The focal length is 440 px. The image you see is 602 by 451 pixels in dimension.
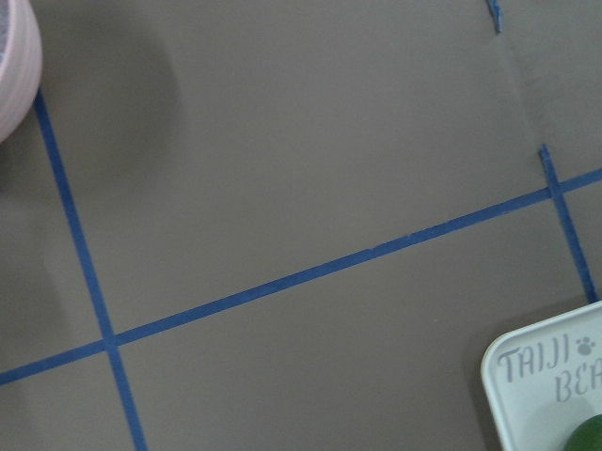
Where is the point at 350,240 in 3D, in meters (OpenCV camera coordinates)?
(0.042, 0.010, 0.379)

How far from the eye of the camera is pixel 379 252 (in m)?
0.379

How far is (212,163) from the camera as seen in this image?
38.0 centimetres

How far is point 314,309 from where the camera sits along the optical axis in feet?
1.236

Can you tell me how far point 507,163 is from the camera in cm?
38.1

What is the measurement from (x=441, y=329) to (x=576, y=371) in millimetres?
119

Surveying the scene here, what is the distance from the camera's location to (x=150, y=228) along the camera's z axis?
0.378 m

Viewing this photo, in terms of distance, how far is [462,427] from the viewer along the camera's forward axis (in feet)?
1.225

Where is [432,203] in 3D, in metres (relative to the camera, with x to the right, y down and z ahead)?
(0.113, -0.021, 0.380)

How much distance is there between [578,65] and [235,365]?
0.399 m

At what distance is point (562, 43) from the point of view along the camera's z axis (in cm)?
38.5

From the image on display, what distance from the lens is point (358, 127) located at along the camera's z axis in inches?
15.04

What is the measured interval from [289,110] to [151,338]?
0.230 m

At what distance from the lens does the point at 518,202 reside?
1.248ft

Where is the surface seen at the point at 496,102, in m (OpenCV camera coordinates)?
(0.171, -0.110, 0.383)

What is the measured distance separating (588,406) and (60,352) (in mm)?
453

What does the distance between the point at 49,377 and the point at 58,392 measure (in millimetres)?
15

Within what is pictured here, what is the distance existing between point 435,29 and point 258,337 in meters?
0.311
